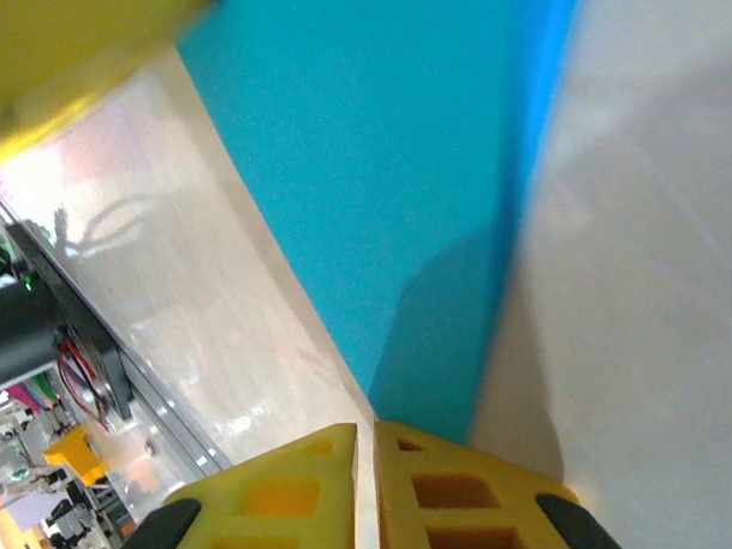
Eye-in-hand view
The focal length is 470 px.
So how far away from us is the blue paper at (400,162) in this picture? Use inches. 2.5 inches from the camera.
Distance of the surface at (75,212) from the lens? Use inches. It's about 8.3 inches away.
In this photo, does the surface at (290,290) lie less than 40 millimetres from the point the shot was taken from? No.
